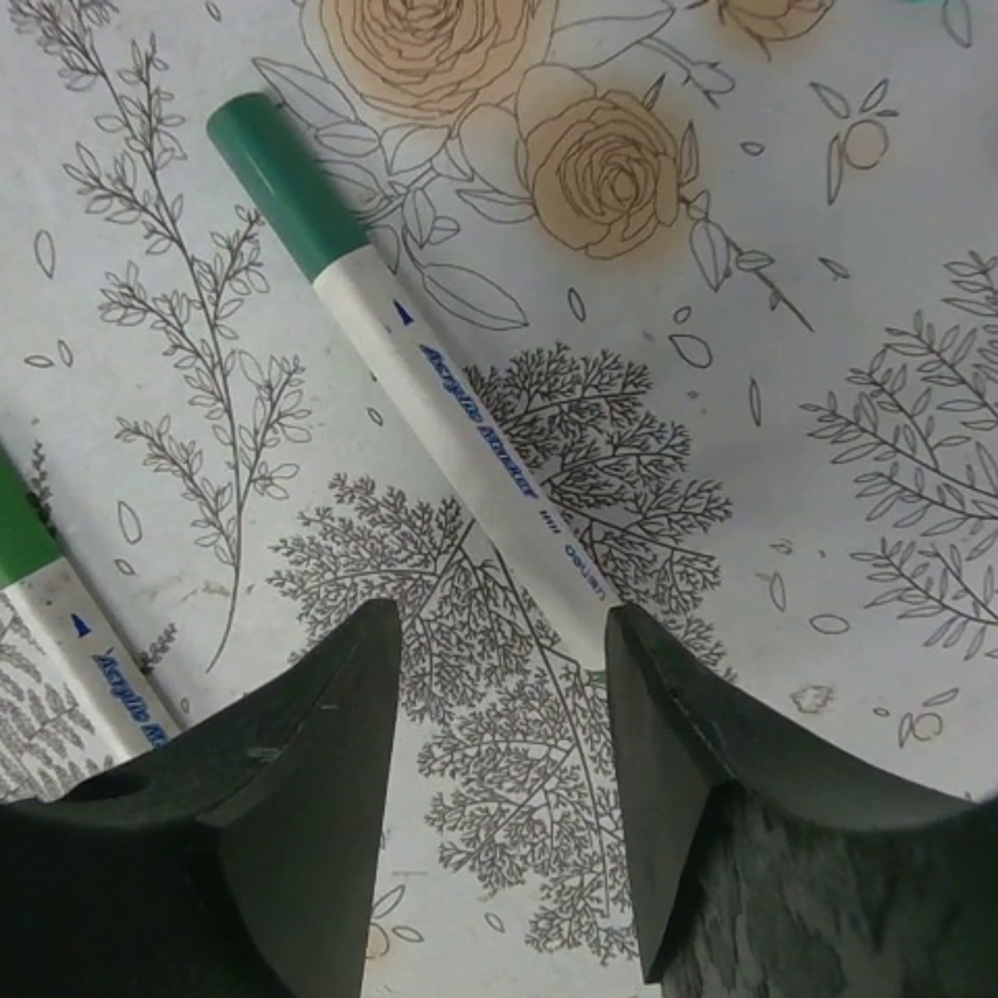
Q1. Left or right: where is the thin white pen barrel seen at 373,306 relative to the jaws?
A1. Left

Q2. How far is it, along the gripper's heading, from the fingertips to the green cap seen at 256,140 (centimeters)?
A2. 5.8 centimeters

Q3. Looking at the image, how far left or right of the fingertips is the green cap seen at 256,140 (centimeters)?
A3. 4.0 centimeters left

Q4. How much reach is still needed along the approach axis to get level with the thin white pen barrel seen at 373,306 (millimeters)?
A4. 41 millimeters

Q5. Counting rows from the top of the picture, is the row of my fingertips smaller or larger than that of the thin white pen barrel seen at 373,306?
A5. Larger

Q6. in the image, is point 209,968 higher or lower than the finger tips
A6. Lower

